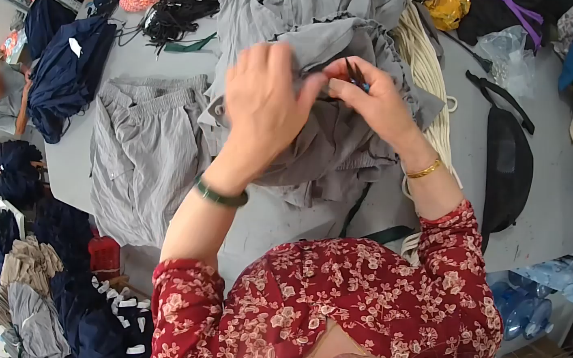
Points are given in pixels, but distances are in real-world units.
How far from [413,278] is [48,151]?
53.01 inches

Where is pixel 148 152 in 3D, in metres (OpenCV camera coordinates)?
(-0.358, -0.064, 0.574)

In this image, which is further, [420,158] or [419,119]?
[419,119]

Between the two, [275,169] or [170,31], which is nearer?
[275,169]

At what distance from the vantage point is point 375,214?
0.499 meters

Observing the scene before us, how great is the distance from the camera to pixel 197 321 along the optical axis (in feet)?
0.729

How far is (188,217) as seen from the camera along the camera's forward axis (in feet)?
0.916

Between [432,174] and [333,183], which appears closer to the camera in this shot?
[432,174]

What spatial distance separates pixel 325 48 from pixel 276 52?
7.0cm

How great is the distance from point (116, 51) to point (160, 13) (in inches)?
11.17

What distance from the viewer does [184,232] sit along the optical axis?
282mm

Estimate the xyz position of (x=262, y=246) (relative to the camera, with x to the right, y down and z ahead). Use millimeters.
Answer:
(-52, 153, 545)

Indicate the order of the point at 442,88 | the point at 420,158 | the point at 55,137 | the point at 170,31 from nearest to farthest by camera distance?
the point at 420,158
the point at 442,88
the point at 170,31
the point at 55,137

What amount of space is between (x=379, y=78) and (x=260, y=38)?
201mm

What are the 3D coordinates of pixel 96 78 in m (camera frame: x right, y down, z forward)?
(-0.703, -0.365, 0.671)

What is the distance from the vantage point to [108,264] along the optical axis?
1.348 metres

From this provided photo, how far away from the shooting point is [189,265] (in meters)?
0.273

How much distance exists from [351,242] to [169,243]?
26.6cm

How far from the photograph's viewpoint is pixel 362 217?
1.643 feet

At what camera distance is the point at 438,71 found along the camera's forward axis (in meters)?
0.446

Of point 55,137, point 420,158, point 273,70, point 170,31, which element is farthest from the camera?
point 55,137

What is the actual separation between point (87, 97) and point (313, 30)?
34.22 inches

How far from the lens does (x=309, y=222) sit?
1.728ft
